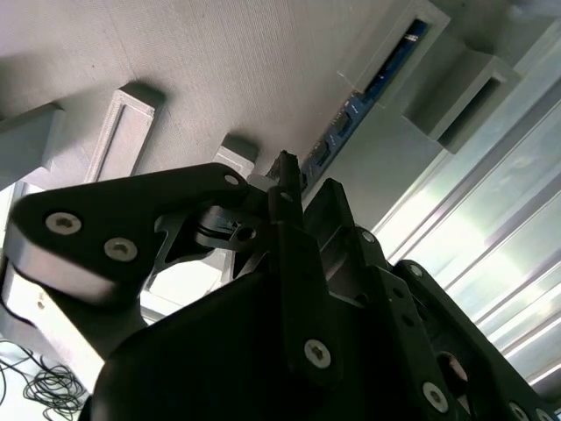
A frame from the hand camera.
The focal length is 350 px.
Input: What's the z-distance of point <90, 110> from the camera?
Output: about 15.5 centimetres
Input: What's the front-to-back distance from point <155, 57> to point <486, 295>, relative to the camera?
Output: about 7.3 centimetres
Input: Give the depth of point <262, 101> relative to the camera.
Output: about 15.1 centimetres
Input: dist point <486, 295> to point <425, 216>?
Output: about 7.7 centimetres
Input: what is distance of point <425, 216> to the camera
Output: about 18.8 centimetres
